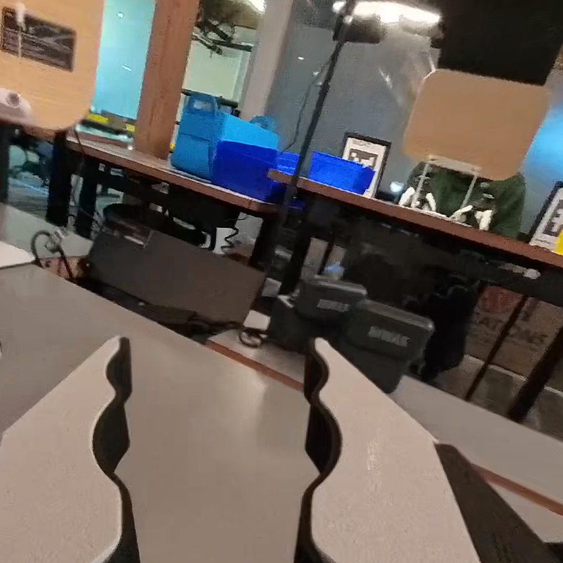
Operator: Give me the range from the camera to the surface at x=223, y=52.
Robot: Somewhere near 4.40 meters.
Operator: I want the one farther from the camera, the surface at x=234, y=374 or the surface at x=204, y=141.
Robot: The surface at x=204, y=141 is the farther one.
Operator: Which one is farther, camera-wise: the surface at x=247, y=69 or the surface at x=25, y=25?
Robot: It would be the surface at x=247, y=69.
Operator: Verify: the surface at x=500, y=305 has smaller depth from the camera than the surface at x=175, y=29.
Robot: Nope
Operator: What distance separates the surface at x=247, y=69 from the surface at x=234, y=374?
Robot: About 4.07 meters, straight-line.
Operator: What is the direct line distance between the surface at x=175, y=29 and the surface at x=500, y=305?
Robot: approx 2.74 meters
